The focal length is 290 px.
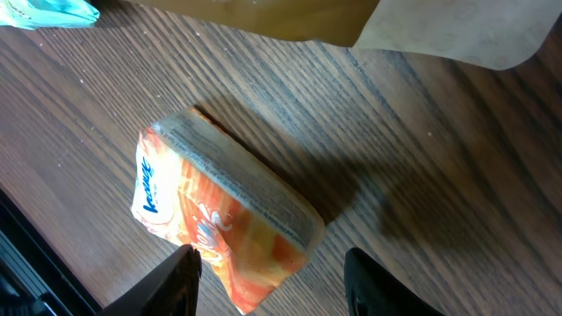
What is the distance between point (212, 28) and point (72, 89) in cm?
10.9

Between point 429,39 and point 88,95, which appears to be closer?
point 429,39

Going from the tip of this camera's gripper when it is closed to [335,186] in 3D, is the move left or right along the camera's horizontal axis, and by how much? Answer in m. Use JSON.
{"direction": "right", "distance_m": 0.021}

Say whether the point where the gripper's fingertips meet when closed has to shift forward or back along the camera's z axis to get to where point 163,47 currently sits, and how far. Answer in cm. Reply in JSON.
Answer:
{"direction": "forward", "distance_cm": 2.2}

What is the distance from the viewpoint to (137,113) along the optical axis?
0.14 metres

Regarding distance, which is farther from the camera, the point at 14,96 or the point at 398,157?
the point at 14,96

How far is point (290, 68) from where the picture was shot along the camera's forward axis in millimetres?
95

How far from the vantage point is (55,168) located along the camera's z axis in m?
0.20

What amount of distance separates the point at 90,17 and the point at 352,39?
0.10m

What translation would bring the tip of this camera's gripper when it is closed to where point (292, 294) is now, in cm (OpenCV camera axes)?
(0.7, 3.2, 4.2)

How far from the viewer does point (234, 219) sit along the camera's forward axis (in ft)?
0.30

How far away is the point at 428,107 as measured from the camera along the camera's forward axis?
80mm

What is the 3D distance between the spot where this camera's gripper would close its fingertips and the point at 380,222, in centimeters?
3.9

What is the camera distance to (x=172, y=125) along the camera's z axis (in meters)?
0.10

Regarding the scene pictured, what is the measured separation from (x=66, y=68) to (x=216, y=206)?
0.13m

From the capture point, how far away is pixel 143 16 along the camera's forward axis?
116 millimetres

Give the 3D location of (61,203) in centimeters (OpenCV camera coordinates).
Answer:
(-17.1, 3.7, 22.2)

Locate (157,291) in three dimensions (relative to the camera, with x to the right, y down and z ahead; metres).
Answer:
(-0.027, 0.030, 0.064)

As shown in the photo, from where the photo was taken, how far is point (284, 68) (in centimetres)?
9.6

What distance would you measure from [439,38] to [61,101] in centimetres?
19.6

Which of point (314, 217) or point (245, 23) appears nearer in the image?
point (245, 23)

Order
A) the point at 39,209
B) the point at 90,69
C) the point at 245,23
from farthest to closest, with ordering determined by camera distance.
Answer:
1. the point at 39,209
2. the point at 90,69
3. the point at 245,23

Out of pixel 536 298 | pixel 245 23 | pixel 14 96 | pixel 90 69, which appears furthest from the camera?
pixel 14 96

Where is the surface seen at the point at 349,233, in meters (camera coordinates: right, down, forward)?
(0.027, 0.029, 0.109)

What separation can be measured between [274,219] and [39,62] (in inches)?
6.79

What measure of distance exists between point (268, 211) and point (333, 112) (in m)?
0.04

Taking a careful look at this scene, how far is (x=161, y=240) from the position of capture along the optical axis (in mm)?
174
